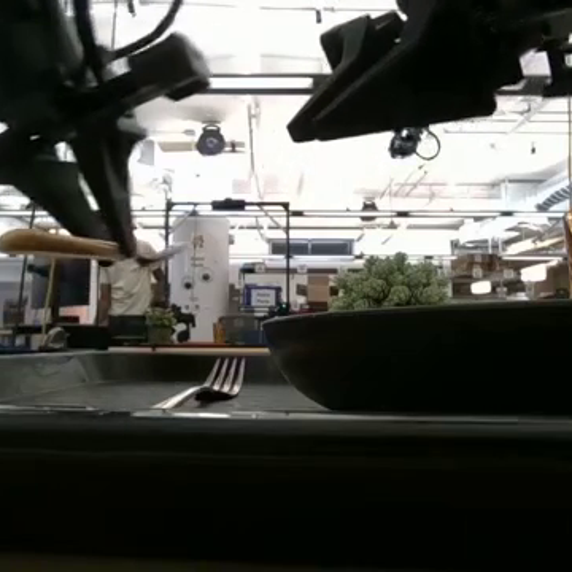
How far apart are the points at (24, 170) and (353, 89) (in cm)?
18.0
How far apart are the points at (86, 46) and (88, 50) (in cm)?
0.2
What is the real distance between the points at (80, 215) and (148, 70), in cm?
9.4
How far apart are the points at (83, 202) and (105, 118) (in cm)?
5.7
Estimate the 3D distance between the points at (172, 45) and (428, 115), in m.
0.13
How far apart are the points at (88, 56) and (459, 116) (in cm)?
22.1
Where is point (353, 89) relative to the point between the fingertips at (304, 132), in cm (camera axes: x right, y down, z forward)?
2.0, -1.3, -2.0
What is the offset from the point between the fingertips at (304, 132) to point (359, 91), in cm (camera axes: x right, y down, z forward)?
2.3, -1.3, -1.9
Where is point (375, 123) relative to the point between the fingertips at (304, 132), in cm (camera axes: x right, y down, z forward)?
3.2, 0.0, -1.3
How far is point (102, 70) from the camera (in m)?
0.32
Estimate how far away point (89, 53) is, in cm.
31.6
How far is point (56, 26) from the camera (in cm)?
28.2
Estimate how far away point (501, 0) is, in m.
0.24
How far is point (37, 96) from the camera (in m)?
0.27
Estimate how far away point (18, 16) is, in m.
0.27
